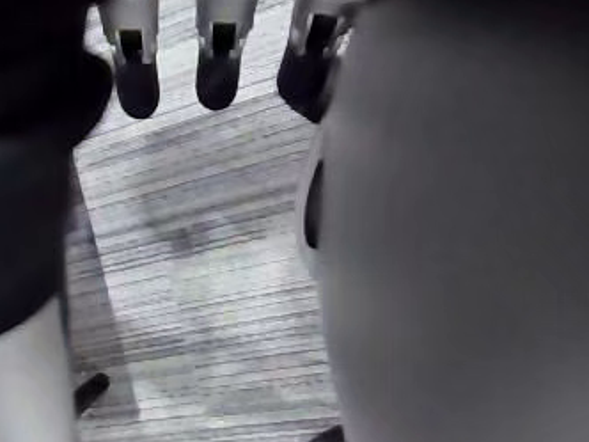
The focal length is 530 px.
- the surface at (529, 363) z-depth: 10.4 centimetres
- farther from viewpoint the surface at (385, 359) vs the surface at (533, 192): The surface at (385, 359)
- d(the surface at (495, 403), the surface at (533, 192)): 3.8 centimetres
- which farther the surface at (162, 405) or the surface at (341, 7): The surface at (162, 405)
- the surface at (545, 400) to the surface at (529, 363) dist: 0.6 centimetres
